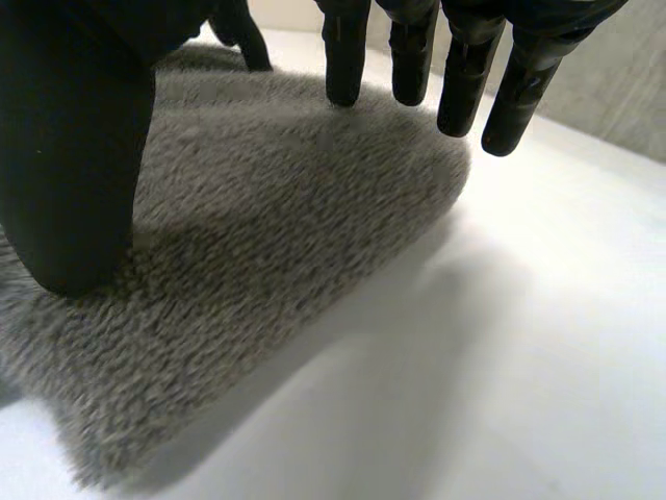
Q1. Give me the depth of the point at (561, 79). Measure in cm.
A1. ~56.7 cm

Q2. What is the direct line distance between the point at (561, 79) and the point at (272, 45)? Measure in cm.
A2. ~43.4 cm

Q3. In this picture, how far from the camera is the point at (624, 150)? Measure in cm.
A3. ~53.2 cm

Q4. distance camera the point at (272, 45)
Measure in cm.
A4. ~65.5 cm

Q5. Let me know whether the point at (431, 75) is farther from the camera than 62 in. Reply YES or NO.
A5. NO

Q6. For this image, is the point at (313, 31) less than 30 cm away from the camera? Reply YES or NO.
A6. NO

